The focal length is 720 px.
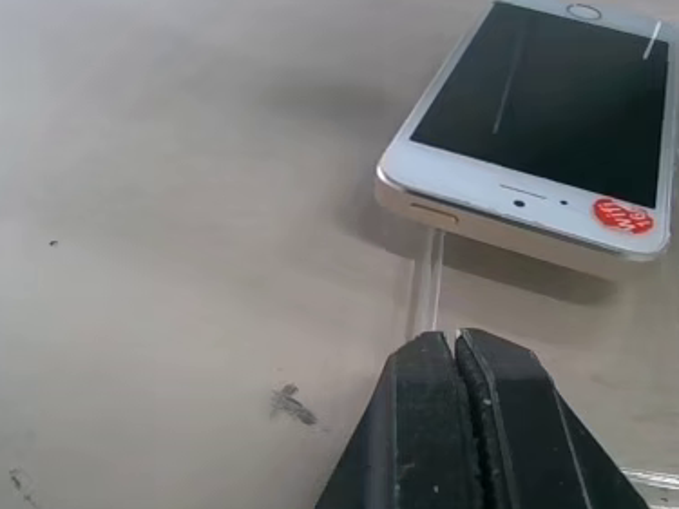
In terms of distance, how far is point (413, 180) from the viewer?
0.435 feet

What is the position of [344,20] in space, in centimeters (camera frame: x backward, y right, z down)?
(-22.3, 0.2, -7.0)

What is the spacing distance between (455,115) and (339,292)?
54 mm

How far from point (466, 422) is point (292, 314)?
55mm

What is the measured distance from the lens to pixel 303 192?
15.2cm

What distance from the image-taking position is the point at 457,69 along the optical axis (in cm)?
17.7

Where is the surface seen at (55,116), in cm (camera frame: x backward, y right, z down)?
(-16.8, -6.4, -3.1)

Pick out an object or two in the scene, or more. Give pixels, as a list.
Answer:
- white smartphone (542, 124)

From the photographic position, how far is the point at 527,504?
0.059 meters

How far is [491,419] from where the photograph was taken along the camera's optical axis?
0.070 metres

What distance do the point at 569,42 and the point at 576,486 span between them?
0.164 metres

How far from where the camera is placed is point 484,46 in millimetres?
190

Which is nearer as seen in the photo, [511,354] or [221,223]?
[511,354]

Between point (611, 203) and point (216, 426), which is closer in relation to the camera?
point (216, 426)

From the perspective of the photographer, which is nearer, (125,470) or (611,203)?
(125,470)

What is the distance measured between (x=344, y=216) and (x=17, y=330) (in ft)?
0.209

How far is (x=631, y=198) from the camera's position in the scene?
0.438 feet

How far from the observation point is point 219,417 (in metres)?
0.103
